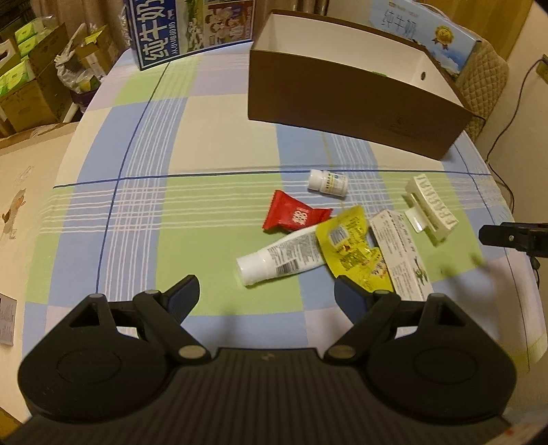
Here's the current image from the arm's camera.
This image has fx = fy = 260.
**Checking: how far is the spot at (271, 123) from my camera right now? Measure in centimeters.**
~37.0 cm.

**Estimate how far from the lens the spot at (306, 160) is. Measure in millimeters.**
~339 mm.

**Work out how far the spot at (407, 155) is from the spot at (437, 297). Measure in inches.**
~14.0 in.

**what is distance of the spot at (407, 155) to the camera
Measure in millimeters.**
~368 mm.

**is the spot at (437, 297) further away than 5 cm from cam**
Yes.

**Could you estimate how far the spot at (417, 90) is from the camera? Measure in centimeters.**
~26.8 cm.

